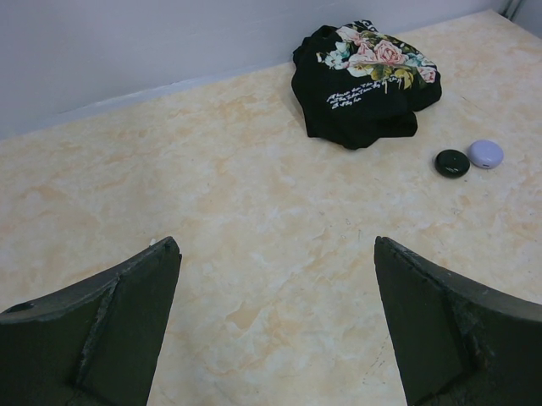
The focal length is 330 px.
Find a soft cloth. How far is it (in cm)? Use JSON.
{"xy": [362, 82], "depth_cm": 52.1}
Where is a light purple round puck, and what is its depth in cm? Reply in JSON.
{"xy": [484, 152], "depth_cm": 49.7}
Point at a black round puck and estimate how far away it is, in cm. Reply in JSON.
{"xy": [452, 164], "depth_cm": 48.7}
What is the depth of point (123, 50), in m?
0.57
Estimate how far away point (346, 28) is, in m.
0.60
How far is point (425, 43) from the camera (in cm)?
70.3
